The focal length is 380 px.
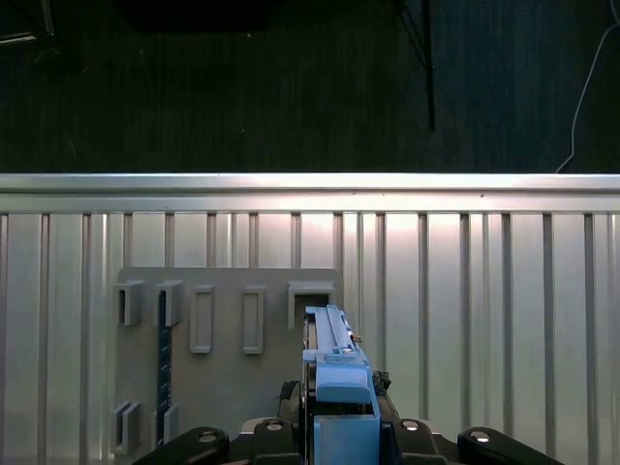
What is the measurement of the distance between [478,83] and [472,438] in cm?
130.3

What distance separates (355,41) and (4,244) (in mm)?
1117

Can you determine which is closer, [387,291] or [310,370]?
[310,370]

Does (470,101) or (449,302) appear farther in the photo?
(470,101)

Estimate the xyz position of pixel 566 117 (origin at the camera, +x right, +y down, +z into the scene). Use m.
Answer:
(0.806, -0.375, 1.193)

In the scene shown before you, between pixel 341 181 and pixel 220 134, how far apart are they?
90.5 centimetres

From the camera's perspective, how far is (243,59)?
1.179 metres

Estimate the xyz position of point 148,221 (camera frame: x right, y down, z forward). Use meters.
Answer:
(-0.152, -0.015, 0.359)

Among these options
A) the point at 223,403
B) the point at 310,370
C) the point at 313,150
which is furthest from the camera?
the point at 313,150

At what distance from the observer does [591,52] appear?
120.6 cm

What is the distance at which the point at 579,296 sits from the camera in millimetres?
358

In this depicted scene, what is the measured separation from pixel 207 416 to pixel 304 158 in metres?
0.922

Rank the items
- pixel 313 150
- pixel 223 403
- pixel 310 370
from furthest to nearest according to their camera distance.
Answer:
pixel 313 150
pixel 223 403
pixel 310 370

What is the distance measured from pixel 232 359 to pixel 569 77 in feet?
4.530

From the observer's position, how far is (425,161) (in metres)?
1.177

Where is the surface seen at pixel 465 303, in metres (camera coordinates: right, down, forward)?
(0.146, 0.063, 0.359)

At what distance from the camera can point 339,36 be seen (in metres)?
1.185

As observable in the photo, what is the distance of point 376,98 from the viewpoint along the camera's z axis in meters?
1.180

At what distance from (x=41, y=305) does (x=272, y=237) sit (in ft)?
0.745

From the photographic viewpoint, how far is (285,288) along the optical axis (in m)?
0.350

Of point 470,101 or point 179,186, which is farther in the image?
point 470,101

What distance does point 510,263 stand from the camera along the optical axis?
360mm

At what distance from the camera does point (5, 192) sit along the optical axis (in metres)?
0.361
